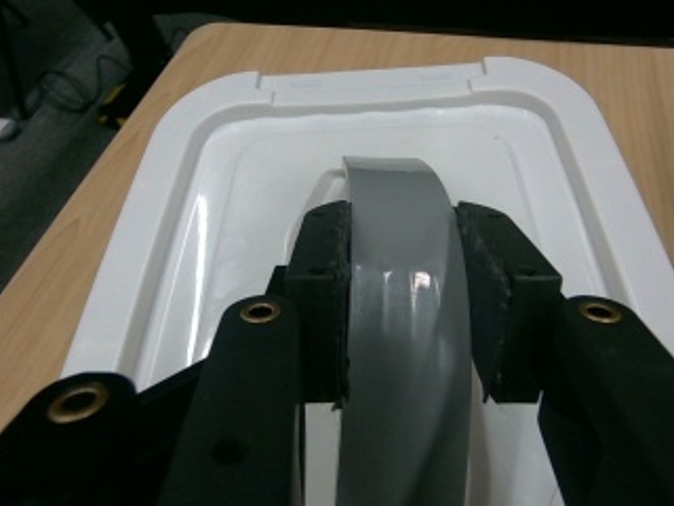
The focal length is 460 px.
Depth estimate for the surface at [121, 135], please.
Approximately 39.7 cm.
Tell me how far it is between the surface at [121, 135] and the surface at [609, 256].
Approximately 38.1 cm.
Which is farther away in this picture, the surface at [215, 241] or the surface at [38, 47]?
The surface at [38, 47].
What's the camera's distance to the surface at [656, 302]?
Approximately 23.1 cm.
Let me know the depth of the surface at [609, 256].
Approximately 25.2 cm.
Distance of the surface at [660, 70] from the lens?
Approximately 34.5 cm.
